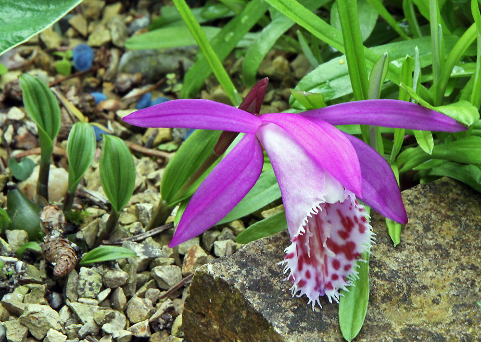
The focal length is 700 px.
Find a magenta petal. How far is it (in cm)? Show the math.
Location: (386, 115)
Endpoints: (302, 112), (465, 128)
Apparent size = √((465 − 302)² + (128 − 112)²) = 164 px
Actual size ≈ 4.6 cm
Depth = focal length × actual size / apparent size = 700 × 4.6 / 164 = 19.6 cm
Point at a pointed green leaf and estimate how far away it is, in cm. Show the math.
Location: (41, 112)
Endpoints: (31, 75), (49, 161)
Apparent size = √((49 − 31)² + (161 − 75)²) = 88 px
Actual size ≈ 3.0 cm
Depth = focal length × actual size / apparent size = 700 × 3.0 / 88 = 23.9 cm
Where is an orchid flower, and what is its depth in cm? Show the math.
Location: (301, 178)
Endpoints: (123, 118), (399, 198)
Apparent size = √((399 − 123)² + (198 − 118)²) = 287 px
Actual size ≈ 8.0 cm
Depth = focal length × actual size / apparent size = 700 × 8.0 / 287 = 19.5 cm
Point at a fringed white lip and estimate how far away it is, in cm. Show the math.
Location: (316, 220)
Endpoints: (271, 123), (337, 299)
Apparent size = √((337 − 271)² + (299 − 123)²) = 188 px
Actual size ≈ 5.2 cm
Depth = focal length × actual size / apparent size = 700 × 5.2 / 188 = 19.4 cm
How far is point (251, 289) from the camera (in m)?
0.200
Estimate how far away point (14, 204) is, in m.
0.235
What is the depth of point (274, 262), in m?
0.208
